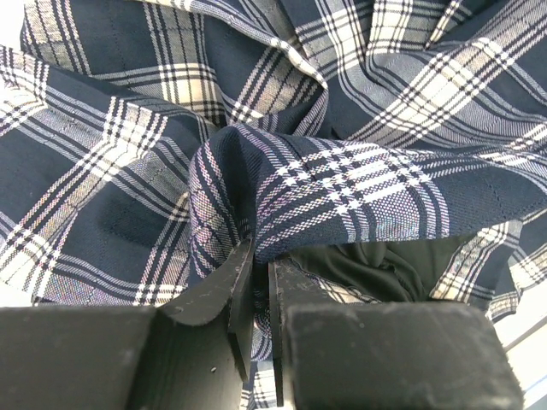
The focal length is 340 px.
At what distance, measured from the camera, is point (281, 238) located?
0.417 ft

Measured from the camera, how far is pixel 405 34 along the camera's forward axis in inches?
10.29

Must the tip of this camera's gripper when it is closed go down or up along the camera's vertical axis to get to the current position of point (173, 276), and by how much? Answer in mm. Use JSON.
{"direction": "down", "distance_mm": 37}

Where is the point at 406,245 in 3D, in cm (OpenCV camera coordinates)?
(12.3, 3.4, 31.3)

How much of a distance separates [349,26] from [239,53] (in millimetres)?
86

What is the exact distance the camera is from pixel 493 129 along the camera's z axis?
28.8 centimetres

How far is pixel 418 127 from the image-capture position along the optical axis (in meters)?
0.287

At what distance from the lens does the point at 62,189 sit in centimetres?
24.4

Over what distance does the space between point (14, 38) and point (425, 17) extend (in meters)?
0.291

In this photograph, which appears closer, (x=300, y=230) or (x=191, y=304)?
(x=191, y=304)

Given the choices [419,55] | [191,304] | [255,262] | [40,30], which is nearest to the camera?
[191,304]

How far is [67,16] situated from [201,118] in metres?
0.103

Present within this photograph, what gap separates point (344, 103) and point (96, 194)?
0.663ft

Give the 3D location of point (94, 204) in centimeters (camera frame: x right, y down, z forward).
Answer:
(-13.2, -0.4, 24.1)

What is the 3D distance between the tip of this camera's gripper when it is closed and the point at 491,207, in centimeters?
10.6

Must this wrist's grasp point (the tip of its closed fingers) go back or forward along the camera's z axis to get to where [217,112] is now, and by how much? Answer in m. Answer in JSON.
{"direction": "forward", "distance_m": 0.105}

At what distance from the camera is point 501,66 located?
0.901ft

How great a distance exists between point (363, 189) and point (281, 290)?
0.075m

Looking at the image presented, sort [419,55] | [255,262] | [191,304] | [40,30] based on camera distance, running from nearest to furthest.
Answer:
[191,304], [255,262], [40,30], [419,55]

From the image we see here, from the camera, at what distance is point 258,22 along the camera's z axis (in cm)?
23.9

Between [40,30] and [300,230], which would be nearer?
[300,230]

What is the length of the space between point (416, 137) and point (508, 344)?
28.6 cm

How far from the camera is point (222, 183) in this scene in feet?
0.501

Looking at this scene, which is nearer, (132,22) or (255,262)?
(255,262)

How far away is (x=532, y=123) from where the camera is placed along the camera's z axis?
0.283 m

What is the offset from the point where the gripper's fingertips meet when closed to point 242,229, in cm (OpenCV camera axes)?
(-1.0, -0.7, 1.0)

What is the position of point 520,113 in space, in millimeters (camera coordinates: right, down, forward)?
(210, -83, 285)
